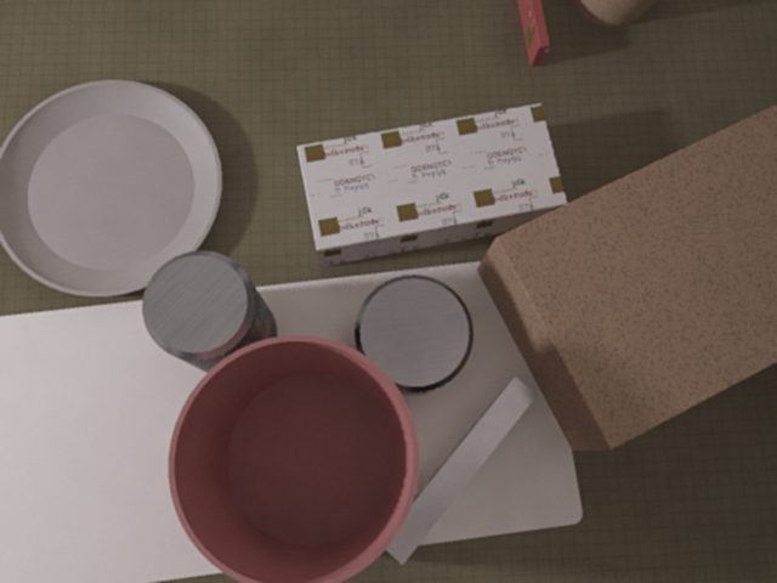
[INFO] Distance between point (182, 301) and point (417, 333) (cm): 16.7
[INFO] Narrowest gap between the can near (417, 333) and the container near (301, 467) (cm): 0.6
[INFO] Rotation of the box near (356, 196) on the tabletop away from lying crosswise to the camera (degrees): 12
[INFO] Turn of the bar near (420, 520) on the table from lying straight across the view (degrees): 50
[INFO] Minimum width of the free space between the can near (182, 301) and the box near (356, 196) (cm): 5.0
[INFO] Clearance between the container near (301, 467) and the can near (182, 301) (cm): 0.8
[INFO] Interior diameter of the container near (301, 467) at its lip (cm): 12.7
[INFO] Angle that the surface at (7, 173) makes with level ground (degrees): 31
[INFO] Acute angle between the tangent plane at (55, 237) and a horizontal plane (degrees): 0
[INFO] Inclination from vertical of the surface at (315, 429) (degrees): 90
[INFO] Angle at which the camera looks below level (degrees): 77
